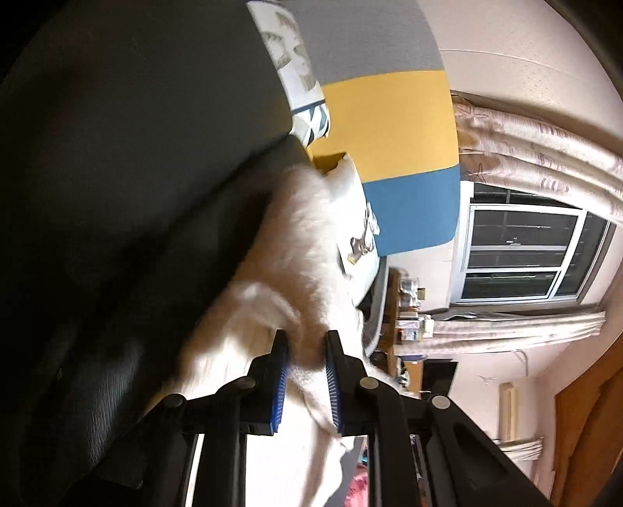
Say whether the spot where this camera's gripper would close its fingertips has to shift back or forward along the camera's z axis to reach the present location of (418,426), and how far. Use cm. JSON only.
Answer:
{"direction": "back", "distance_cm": 6.9}

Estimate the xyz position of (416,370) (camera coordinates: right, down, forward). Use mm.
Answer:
(1073, 961, 2024)

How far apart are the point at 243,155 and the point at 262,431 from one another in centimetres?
18.7

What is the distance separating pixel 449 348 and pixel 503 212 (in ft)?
3.516

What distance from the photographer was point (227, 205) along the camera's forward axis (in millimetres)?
158

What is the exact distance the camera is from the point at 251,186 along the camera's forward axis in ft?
0.601

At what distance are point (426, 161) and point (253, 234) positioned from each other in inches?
32.13

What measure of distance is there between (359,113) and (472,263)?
126.9 cm

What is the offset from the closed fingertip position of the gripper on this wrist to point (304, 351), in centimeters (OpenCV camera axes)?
(-0.1, 0.5, -1.4)

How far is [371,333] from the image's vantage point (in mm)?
824

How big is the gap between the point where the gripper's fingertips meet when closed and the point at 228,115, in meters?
0.169

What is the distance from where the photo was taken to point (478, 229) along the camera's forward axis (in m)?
1.163

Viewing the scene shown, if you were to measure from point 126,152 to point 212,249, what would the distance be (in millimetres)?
82

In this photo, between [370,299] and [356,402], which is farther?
[370,299]

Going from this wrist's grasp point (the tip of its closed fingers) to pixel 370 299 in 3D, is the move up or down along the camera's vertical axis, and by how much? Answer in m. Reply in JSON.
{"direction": "down", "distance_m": 0.079}

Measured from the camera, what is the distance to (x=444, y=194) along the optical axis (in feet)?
2.694

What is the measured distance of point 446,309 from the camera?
1613 mm

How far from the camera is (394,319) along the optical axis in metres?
1.250

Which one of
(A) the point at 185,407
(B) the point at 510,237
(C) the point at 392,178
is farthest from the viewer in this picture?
(B) the point at 510,237

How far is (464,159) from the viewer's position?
2.548 ft

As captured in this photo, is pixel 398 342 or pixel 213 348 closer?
pixel 213 348

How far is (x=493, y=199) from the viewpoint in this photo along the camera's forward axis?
102.9cm

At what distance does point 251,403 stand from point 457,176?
1.052m

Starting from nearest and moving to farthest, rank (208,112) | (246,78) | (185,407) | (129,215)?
(185,407)
(129,215)
(208,112)
(246,78)

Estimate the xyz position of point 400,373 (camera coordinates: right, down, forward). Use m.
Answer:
(0.773, 0.835, 1.740)

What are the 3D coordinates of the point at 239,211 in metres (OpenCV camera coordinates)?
(-0.050, -0.045, 0.169)

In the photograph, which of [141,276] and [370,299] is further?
[370,299]
